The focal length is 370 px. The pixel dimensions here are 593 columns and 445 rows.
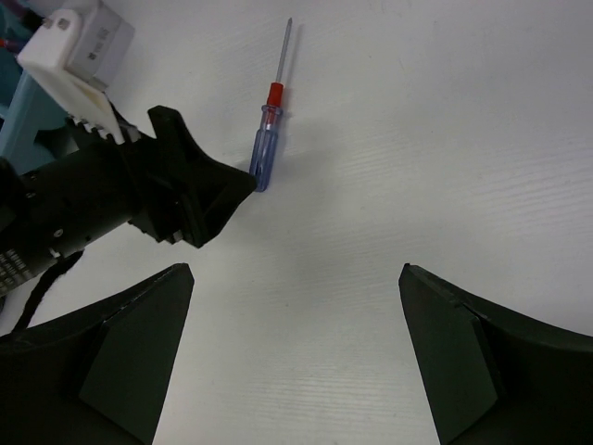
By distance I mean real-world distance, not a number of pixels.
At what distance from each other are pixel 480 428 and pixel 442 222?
0.724 feet

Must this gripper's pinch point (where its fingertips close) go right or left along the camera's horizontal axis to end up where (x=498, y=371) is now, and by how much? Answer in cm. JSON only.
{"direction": "right", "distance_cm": 4.2}

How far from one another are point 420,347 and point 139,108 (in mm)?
421

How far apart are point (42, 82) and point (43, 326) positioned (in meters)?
0.171

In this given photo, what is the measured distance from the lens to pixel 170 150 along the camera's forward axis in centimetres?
22.2

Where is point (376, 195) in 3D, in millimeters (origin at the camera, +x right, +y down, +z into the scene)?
(70, -22, 308)

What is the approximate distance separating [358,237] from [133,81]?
1.083 ft

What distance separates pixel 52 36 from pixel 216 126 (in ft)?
0.668

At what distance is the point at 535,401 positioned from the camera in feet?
0.206

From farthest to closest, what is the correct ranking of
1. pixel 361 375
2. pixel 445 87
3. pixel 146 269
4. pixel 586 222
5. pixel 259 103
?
1. pixel 146 269
2. pixel 259 103
3. pixel 361 375
4. pixel 445 87
5. pixel 586 222

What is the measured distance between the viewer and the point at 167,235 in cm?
25.9

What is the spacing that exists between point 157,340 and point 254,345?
258 millimetres

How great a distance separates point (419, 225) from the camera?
29.2 centimetres

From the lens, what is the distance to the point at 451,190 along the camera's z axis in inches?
11.11

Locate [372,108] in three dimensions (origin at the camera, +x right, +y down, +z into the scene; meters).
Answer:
(0.067, -0.096, 0.310)

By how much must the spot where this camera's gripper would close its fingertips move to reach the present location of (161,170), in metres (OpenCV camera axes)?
(-0.084, -0.053, 0.084)

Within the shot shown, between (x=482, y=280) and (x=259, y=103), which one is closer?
(x=482, y=280)

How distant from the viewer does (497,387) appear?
0.075 m

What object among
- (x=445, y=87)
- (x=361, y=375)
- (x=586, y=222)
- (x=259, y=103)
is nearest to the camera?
(x=586, y=222)

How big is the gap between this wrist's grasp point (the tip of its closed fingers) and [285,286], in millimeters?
200

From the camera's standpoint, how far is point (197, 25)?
0.393m

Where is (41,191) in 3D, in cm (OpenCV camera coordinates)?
(-13.9, -1.6, 19.9)

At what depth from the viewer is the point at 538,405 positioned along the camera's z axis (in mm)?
62

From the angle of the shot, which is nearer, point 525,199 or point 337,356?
point 525,199

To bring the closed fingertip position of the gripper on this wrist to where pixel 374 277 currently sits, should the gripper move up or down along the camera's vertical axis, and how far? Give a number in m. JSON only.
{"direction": "down", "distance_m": 0.027}

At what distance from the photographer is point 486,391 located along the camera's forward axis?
7.9cm

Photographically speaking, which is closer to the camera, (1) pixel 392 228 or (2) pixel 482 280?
(2) pixel 482 280
